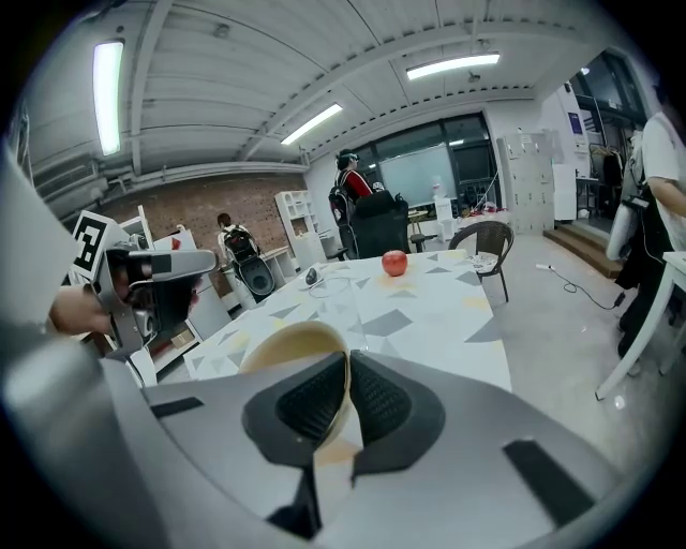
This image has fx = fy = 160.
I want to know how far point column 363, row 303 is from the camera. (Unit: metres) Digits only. 0.395
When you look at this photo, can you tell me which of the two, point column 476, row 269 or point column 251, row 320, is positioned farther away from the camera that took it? point column 476, row 269
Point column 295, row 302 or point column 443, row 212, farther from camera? point column 443, row 212
